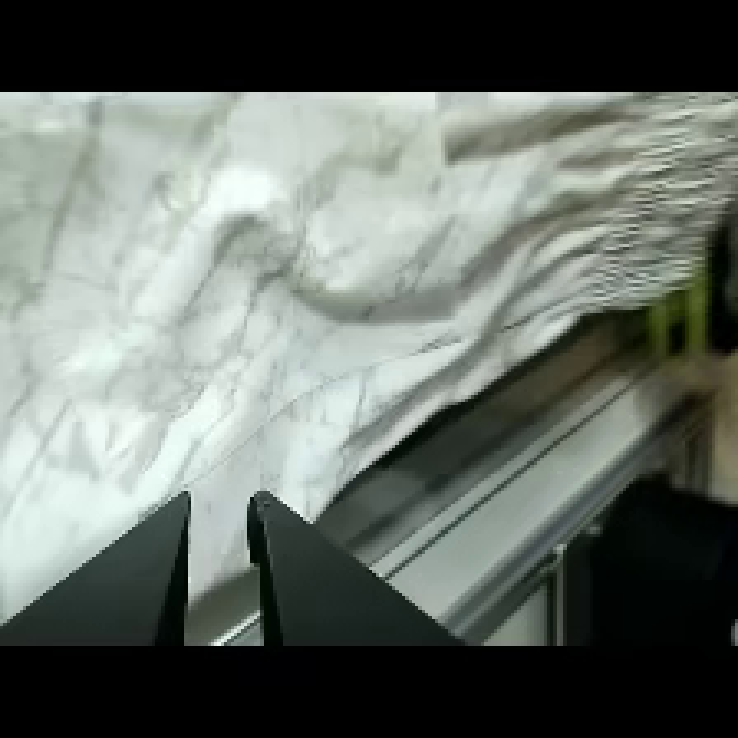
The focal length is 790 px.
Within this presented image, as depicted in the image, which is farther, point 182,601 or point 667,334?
point 667,334

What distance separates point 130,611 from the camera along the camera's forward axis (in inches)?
4.23

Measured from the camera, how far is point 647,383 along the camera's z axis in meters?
0.568

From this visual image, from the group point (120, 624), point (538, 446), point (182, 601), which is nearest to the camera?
point (120, 624)

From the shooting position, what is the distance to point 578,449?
51.2 centimetres

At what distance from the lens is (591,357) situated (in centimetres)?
51.6

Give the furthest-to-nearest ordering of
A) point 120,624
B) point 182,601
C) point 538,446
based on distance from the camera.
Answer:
point 538,446
point 182,601
point 120,624

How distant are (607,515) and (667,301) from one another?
15.6 centimetres

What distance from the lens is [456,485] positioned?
43.0 cm

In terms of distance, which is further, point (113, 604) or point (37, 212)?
point (37, 212)

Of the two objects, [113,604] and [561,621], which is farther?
[561,621]

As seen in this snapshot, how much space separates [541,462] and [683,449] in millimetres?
199

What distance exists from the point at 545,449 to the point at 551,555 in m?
0.063

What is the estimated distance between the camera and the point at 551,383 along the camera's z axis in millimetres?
485

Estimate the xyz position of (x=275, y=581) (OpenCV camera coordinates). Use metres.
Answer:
(-0.011, 0.033, 0.131)

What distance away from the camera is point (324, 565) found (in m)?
0.125

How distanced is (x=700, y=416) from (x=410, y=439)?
33.9 cm

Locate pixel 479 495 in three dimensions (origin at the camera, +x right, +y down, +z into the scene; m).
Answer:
(0.077, 0.063, 0.441)

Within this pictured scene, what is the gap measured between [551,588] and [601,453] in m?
0.104

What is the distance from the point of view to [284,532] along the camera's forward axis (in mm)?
139

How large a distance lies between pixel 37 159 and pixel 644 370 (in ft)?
1.536

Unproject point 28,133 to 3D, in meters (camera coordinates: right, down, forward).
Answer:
(-0.077, -0.061, 0.194)

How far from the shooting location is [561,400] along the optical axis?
0.493 meters
